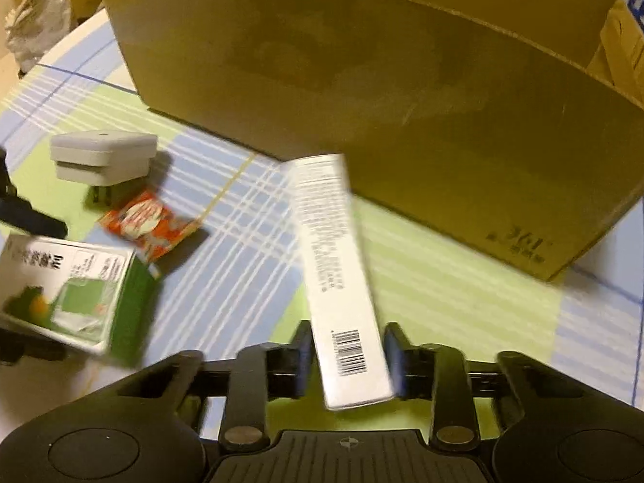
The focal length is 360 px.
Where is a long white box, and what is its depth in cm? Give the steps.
Location: (335, 258)
Edge pixels: (305, 287), (366, 275)
Span in pixels = sqrt((366 - 305)^2 + (287 - 275)^2) = 62 px
Actual span: about 2.4 cm
Depth = focal length * actual span / span in pixels = 360 * 2.4 / 62 = 13.9 cm
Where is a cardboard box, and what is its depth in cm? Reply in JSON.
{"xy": [398, 102], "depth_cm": 14.4}
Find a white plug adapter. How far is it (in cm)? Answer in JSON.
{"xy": [103, 153], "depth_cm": 16.6}
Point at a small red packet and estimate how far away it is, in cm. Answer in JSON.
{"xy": [149, 224], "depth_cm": 18.2}
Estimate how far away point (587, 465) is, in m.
0.042
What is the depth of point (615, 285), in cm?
19.7
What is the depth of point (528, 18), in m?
0.237
